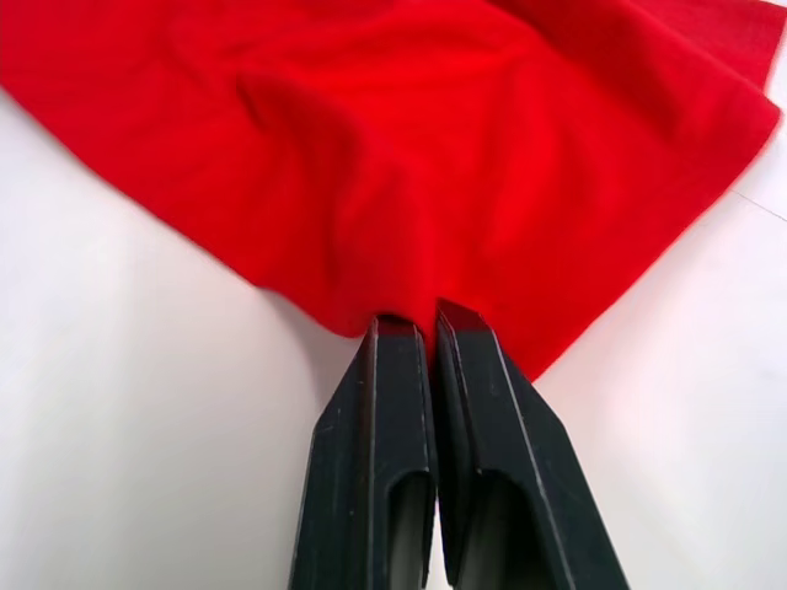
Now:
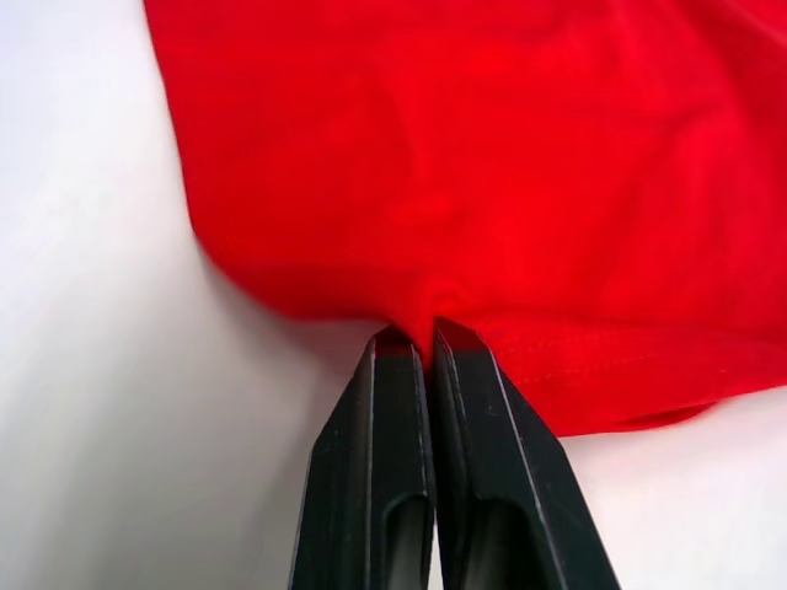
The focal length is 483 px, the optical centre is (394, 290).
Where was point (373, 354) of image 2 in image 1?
on the gripper
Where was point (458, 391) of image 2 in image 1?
on the gripper
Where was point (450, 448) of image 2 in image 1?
on the gripper
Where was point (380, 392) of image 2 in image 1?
on the gripper
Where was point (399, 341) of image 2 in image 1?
on the gripper
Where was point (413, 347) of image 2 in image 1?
on the gripper
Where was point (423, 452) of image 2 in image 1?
on the gripper
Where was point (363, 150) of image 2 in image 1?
out of view
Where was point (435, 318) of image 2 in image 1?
on the gripper
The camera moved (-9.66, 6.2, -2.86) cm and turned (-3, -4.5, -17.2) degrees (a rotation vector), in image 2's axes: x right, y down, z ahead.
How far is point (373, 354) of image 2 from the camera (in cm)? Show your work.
In image 1: it moves with the camera, so can't triangulate
Depth ≈ 7.5 cm
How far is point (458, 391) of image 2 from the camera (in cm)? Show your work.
In image 1: it moves with the camera, so can't triangulate
Depth ≈ 6.7 cm
